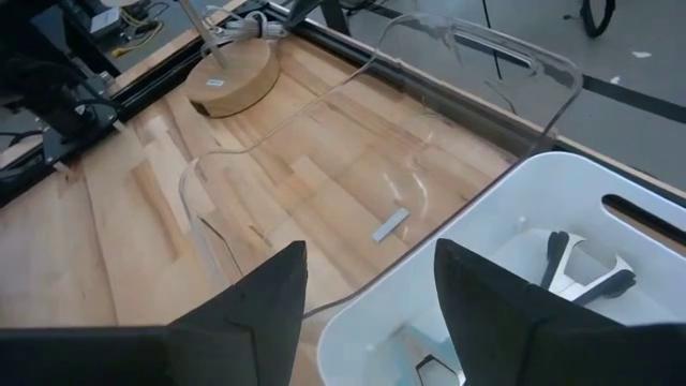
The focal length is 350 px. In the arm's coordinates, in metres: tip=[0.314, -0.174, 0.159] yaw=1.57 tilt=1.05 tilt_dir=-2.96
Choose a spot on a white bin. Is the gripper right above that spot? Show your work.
White bin: at (504, 214)
Going straight down, the gripper lands at: (429, 364)
Gap right in the picture ≈ 0.067 m
Gap up in the picture ≈ 0.083 m
Picture right, in the arm's axes = (cos(yaw), sin(yaw)) = (cos(1.57), sin(1.57)) = (0.001, 1.000)
Picture up, in the arm's axes = (-sin(yaw), cos(yaw)) = (-1.000, 0.001)
Move = gap right × picture right + gap up × picture up = 0.067 × (0.001, 1.000) + 0.083 × (-1.000, 0.001) = (-0.083, 0.067) m
New position = tip + move = (0.314, -0.174) + (-0.083, 0.067) = (0.231, -0.107) m
Distance to move = √((-0.083)² + 0.067²) = 0.107 m
Lined up (within 0.02 m)? 0.107 ≥ 0.02, so no
